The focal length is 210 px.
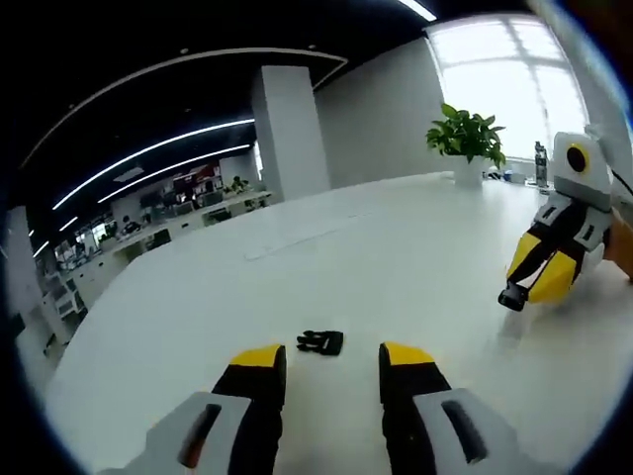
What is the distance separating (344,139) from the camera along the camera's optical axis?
9.885 feet

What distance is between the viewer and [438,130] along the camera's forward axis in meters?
0.72

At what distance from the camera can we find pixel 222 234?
49.8 centimetres

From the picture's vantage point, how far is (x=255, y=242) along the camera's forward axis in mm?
376

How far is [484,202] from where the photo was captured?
0.40 meters

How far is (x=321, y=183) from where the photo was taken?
9.000 ft

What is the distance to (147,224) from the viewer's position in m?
1.93

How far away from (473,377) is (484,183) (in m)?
0.93

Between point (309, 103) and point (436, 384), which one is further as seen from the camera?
point (309, 103)

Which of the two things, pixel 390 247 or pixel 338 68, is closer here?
pixel 390 247

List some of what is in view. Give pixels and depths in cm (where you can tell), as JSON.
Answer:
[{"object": "bottle", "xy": [540, 163]}, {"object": "white table", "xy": [396, 246], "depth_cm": 25.9}, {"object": "potted plant", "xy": [465, 134], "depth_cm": 60.5}]

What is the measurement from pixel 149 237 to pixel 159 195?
2872mm

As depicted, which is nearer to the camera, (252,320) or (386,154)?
(252,320)

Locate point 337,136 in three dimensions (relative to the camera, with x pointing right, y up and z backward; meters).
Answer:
(0.208, 1.852, -3.106)

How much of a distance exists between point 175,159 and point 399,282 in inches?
201.13

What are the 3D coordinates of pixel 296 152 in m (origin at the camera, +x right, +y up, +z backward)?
(-0.364, 1.199, -2.427)

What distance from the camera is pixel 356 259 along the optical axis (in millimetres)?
246

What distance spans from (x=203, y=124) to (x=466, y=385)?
481.6 centimetres
